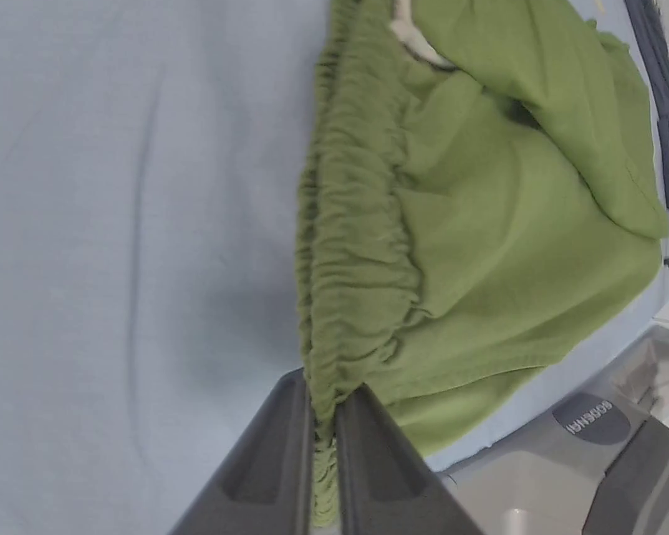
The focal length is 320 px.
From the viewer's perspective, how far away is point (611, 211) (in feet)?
0.63

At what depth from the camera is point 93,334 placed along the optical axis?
3.85 inches

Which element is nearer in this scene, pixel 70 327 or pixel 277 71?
pixel 70 327

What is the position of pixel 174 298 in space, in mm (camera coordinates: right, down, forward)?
(-57, 12, 109)

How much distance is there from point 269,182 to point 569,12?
0.716ft

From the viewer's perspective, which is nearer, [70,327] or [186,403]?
[70,327]

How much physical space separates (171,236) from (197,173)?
0.081ft

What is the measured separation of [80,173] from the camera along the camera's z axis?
8.9 cm

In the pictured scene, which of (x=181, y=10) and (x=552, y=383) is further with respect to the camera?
(x=552, y=383)

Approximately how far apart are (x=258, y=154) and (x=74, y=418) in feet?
0.41

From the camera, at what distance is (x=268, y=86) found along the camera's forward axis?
0.372 feet

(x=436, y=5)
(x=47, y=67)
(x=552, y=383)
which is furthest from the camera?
(x=552, y=383)

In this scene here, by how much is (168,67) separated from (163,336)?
0.327 feet

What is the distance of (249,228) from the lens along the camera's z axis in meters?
0.12

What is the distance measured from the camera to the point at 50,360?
9.2 cm

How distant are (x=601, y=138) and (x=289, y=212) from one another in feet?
0.63

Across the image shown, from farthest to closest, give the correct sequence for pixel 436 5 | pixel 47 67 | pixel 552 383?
pixel 552 383, pixel 436 5, pixel 47 67

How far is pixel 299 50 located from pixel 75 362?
0.496 feet

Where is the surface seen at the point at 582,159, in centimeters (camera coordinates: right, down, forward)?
(15.6, -6.1, 16.5)

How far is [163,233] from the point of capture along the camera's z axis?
0.10 m

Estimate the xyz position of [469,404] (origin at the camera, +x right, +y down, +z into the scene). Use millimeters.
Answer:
(74, 77, 169)

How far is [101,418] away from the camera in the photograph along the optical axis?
101 millimetres

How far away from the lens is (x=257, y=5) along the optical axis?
10.6 centimetres
